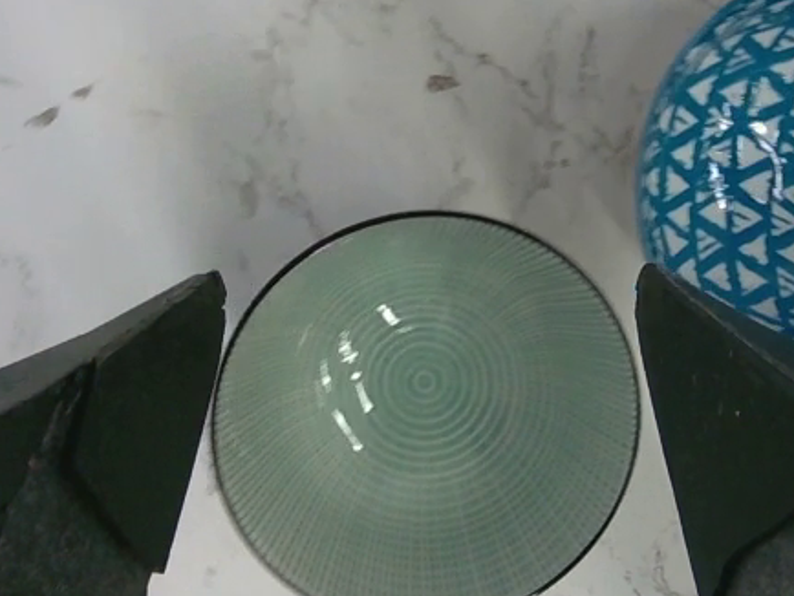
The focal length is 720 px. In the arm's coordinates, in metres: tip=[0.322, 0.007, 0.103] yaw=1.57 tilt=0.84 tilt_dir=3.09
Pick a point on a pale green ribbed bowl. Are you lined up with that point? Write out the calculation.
Pale green ribbed bowl: at (429, 392)
Where the gripper would land if lowered vertically: (421, 254)
Error right in the image ≈ 0.003 m
Error up in the image ≈ -0.047 m
Image right, in the arm's axes = (cos(yaw), sin(yaw)) = (cos(1.57), sin(1.57)) = (0.001, 1.000)
Image up, in the arm's axes = (-sin(yaw), cos(yaw)) = (-1.000, 0.001)
Move = error right × image right + error up × image up = 0.003 × (0.001, 1.000) + (-0.047) × (-1.000, 0.001) = (0.047, 0.003) m
New position = tip + move = (0.322, 0.007) + (0.047, 0.003) = (0.369, 0.010) m
Length of the move = √(0.047² + 0.003²) = 0.047 m
Lined up (within 0.02 m)? 0.047 ≥ 0.02, so no
